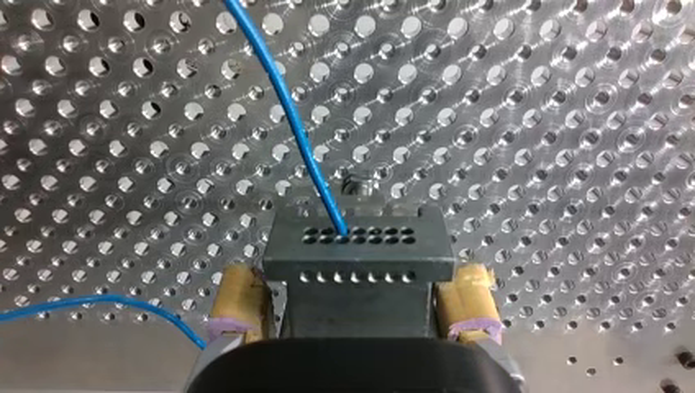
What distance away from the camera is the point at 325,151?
24.5 cm

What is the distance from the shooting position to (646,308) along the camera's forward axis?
293 millimetres

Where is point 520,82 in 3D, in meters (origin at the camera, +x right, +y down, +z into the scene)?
(0.078, -0.059, 0.227)

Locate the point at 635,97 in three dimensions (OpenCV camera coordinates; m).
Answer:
(0.132, -0.052, 0.229)

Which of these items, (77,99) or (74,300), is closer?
(77,99)

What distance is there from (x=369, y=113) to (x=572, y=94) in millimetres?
94

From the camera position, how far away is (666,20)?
21.2 centimetres

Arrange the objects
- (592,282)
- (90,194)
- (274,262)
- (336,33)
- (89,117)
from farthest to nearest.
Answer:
(592,282)
(90,194)
(89,117)
(336,33)
(274,262)

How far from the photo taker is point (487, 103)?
23.2 centimetres

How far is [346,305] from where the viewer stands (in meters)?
0.13

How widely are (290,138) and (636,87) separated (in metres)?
0.16

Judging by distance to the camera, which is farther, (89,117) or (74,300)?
(74,300)

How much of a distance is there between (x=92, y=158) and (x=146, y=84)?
5.1 centimetres

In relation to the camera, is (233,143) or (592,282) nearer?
(233,143)

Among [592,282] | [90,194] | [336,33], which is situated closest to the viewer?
[336,33]

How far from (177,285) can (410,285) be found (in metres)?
0.20

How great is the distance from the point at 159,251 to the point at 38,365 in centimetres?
13.4

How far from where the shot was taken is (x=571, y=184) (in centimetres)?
25.2

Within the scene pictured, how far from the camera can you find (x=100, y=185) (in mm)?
256

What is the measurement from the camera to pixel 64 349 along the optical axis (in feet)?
1.04

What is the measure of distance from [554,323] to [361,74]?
191 mm

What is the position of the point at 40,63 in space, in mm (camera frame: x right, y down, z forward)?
(-140, -67, 225)

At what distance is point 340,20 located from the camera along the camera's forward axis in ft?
0.70
